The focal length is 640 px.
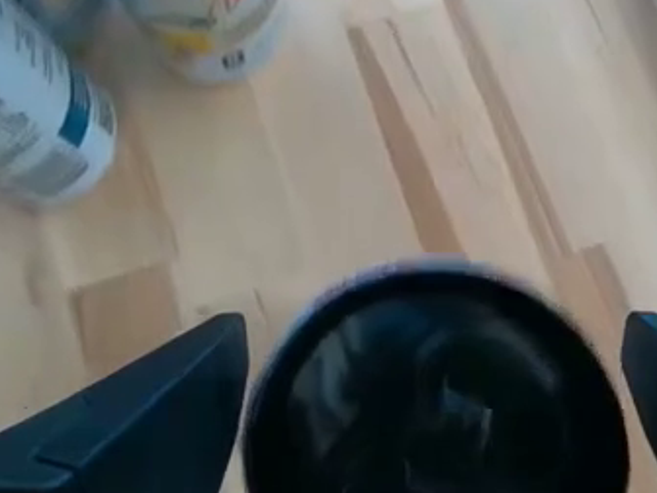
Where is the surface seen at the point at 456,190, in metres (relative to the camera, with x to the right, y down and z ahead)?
(0.052, -0.022, 0.251)

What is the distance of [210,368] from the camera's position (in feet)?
0.296

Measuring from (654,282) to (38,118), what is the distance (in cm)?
22.8

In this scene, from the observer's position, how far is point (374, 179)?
252 mm

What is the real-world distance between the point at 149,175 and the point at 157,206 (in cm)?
1.3

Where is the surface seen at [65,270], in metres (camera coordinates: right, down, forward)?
(-0.099, 0.009, 0.250)

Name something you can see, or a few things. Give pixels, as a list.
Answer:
- lone can [429,415]

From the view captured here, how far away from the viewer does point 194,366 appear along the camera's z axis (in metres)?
0.086

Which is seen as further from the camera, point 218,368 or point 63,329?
point 63,329

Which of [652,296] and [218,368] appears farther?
[652,296]

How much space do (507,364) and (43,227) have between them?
21.3 cm

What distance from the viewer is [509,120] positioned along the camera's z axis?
254mm

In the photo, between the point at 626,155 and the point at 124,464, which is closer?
the point at 124,464

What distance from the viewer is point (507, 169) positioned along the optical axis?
252 millimetres

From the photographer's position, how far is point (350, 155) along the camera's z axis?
0.253 m

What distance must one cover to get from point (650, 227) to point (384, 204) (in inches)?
4.29

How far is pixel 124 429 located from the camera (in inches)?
2.72

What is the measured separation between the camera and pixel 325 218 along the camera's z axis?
0.251m
